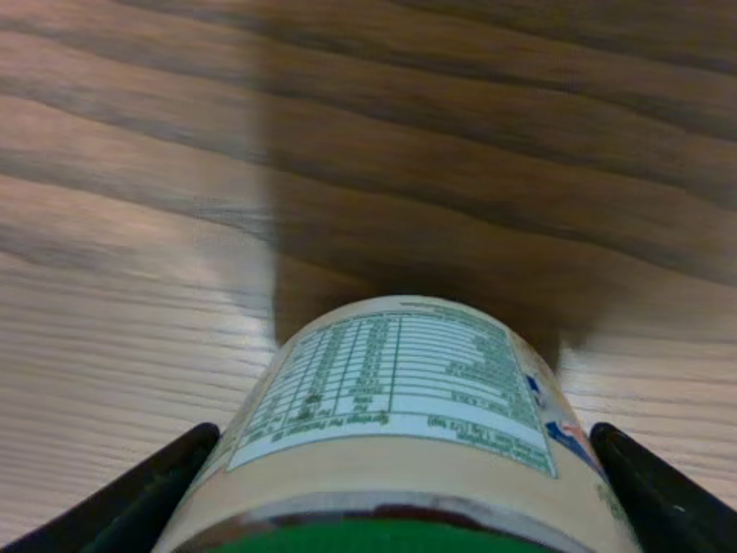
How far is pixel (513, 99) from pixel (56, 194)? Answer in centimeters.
10.0
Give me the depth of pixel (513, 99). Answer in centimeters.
9.2
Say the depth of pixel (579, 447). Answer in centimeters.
7.1
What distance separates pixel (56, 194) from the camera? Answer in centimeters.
11.3
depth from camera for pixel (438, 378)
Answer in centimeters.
7.1
